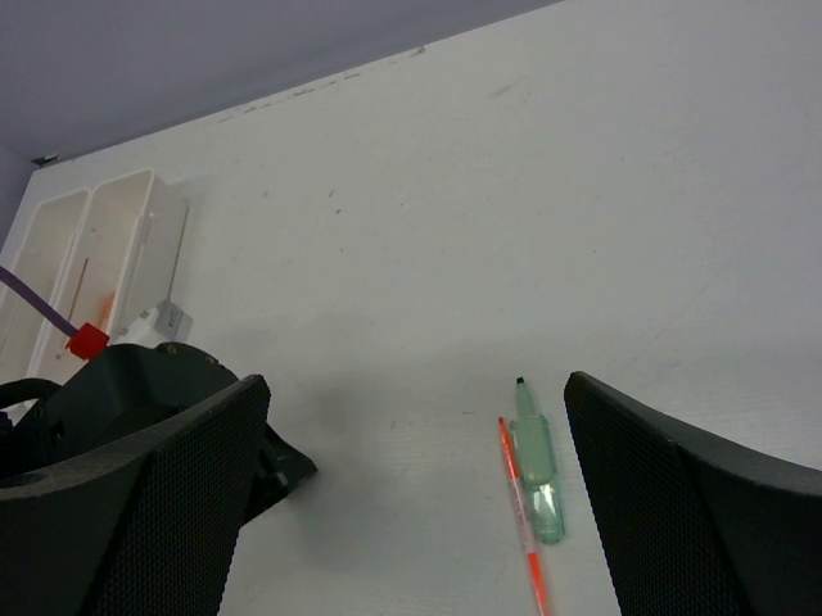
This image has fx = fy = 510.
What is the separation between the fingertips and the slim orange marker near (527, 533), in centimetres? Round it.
~24 centimetres
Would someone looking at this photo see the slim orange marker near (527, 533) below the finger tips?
yes
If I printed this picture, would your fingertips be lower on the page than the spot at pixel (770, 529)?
no
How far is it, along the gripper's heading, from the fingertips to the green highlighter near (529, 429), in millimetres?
~84 millimetres
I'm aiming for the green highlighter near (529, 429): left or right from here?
right
